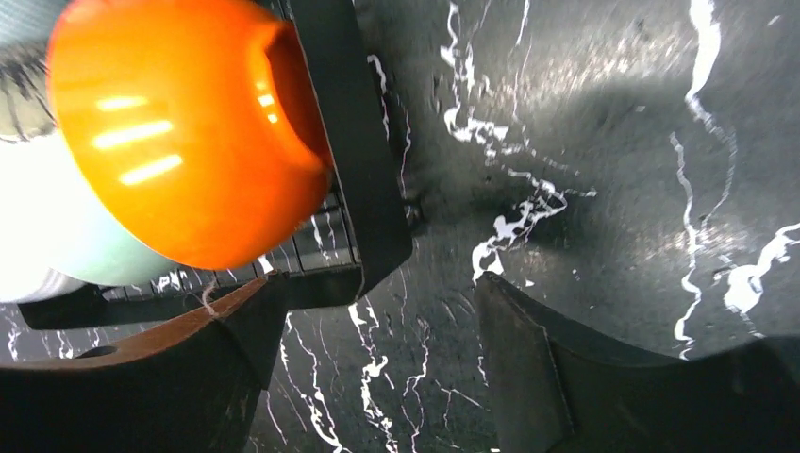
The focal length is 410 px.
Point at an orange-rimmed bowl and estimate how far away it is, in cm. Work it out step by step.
Location: (181, 92)
Endpoints: (73, 157), (312, 89)
Span in the image = √((312 − 73)² + (157 − 89)²) = 248 px
True span ≈ 7.7 cm
Depth = focal length × true span / span in the image = 410 × 7.7 / 248 = 12.7 cm
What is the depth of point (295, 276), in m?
0.214
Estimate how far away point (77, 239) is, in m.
0.164
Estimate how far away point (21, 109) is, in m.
0.148
